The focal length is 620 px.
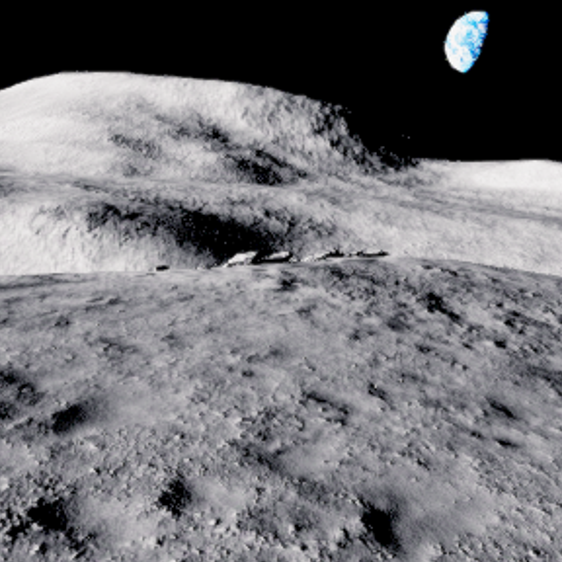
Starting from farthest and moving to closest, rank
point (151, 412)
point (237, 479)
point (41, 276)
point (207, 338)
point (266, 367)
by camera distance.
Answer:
point (41, 276) → point (207, 338) → point (266, 367) → point (151, 412) → point (237, 479)

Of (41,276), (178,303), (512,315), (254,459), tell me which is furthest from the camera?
(41,276)

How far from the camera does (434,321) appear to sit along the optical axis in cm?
1490

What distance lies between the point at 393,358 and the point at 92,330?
534 cm

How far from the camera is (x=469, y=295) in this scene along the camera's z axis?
19.4 meters

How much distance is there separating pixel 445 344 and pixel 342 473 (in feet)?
22.1

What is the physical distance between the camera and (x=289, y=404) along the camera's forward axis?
8.52 metres

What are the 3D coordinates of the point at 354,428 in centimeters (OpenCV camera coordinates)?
(95, 190, 776)

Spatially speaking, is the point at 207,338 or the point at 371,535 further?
the point at 207,338

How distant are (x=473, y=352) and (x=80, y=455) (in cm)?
793

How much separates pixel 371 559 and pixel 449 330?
963cm

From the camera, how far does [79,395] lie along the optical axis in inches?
337

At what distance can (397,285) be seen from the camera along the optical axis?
20233 millimetres

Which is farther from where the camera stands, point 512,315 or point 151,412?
point 512,315

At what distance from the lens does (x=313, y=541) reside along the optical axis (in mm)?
5164

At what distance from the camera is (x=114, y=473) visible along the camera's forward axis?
251 inches

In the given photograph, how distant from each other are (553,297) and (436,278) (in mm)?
4450

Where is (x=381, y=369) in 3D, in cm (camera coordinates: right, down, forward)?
(175, 155, 1045)

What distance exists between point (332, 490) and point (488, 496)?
163cm

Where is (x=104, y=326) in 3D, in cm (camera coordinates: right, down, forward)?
(-307, 94, 1222)

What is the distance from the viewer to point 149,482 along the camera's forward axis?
6189 mm

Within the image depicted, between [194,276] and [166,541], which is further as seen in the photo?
[194,276]

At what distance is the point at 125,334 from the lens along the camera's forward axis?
1176cm
